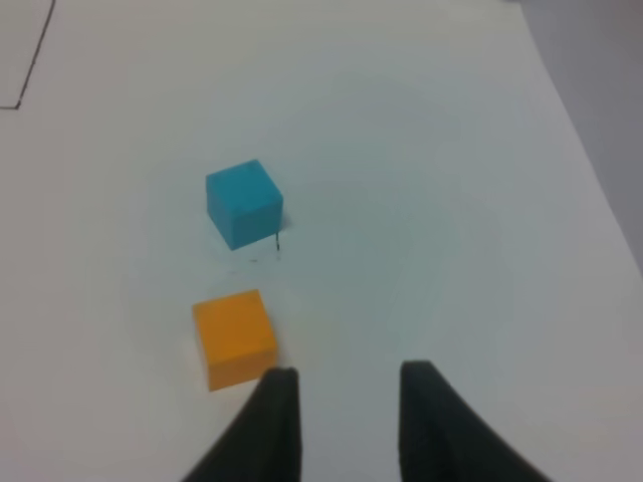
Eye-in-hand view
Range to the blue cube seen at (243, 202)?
41.1 cm
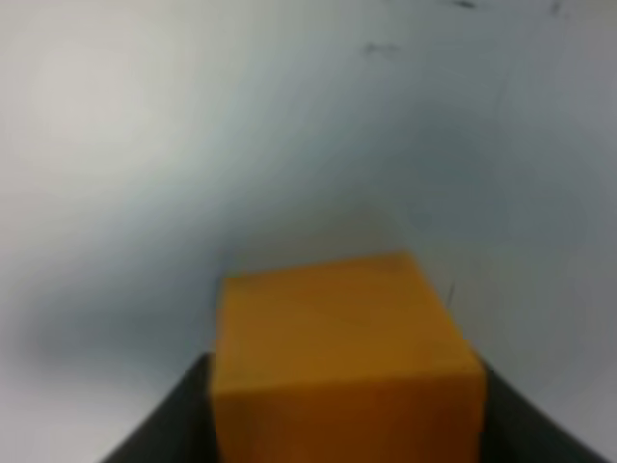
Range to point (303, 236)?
11.7 cm
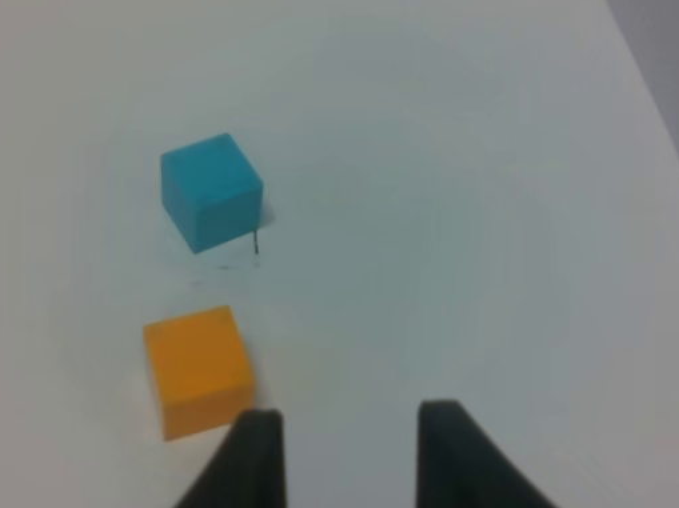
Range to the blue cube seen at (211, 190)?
40.9 cm
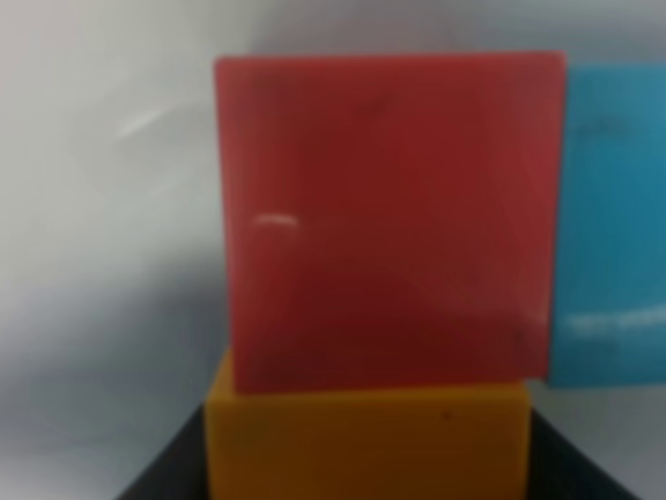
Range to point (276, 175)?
8.6 cm
